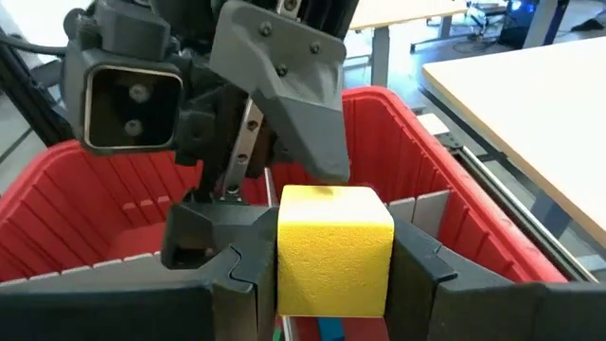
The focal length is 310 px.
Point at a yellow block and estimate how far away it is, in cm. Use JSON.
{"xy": [333, 248], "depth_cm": 7.9}
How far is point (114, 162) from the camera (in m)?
0.495
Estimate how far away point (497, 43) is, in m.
3.209
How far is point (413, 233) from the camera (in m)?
0.081
